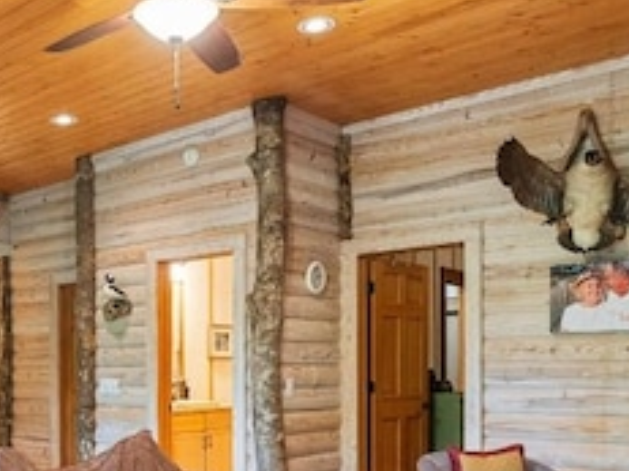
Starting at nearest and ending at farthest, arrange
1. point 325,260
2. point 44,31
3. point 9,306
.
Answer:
1. point 44,31
2. point 325,260
3. point 9,306

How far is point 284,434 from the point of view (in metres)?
5.55

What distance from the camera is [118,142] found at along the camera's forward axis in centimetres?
651

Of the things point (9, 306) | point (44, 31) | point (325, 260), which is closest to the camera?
point (44, 31)

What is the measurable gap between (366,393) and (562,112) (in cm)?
221

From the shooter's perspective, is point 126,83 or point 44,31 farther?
point 126,83

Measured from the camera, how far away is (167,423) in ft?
20.7

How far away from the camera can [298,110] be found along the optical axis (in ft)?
19.2

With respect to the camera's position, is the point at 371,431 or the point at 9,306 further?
the point at 9,306

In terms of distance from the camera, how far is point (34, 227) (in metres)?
7.63

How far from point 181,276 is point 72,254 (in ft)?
3.81

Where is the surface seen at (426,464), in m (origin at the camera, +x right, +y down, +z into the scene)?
(0.59, 1.27, 4.82)

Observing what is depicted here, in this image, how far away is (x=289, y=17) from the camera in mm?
4332

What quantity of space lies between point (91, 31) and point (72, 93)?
1941 millimetres

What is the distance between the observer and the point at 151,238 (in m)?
6.38

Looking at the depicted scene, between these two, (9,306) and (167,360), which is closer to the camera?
(167,360)

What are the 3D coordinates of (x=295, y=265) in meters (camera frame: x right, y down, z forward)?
(-0.15, 0.21, 5.78)

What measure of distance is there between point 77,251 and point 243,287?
5.96 ft

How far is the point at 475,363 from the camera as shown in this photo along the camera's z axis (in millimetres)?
5739

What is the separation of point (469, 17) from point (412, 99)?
131 cm

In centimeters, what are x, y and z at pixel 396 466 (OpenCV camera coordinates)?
(59, 178, 664)

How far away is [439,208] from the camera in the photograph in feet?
19.4

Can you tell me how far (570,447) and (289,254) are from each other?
6.66 feet
